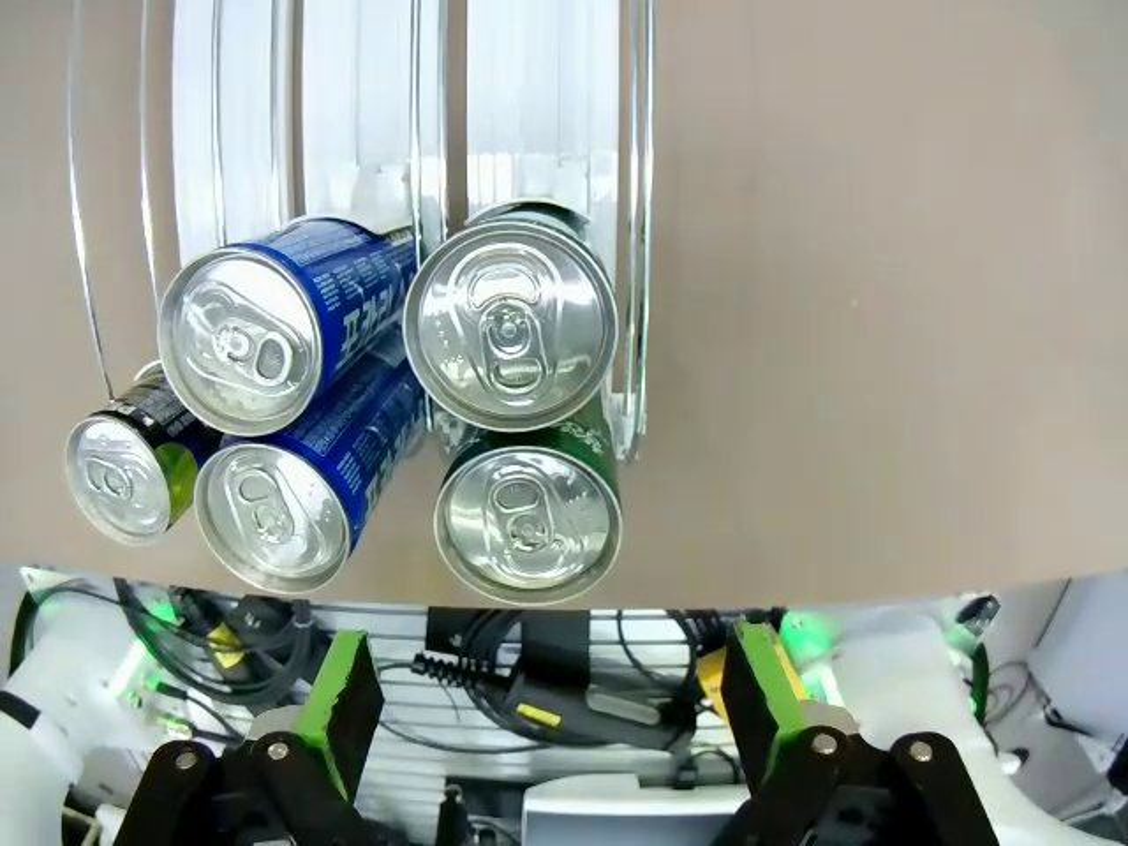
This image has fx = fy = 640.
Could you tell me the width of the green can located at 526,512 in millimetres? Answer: Approximately 50 mm.
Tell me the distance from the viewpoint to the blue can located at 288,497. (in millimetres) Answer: About 169 mm.
